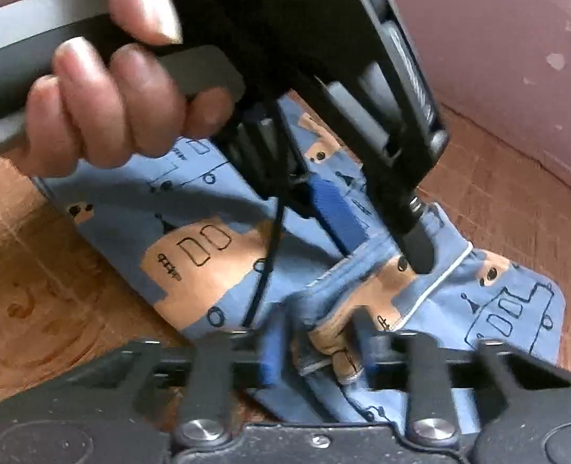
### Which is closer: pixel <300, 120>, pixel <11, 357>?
I'd say pixel <11, 357>.

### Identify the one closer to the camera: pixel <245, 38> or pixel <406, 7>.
Pixel <245, 38> is in front.

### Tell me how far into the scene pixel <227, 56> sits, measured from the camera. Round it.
Maybe 13 cm.

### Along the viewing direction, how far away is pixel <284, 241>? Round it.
It's roughly 21 cm from the lens.

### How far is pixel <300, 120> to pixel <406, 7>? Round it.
Just about 36 cm.

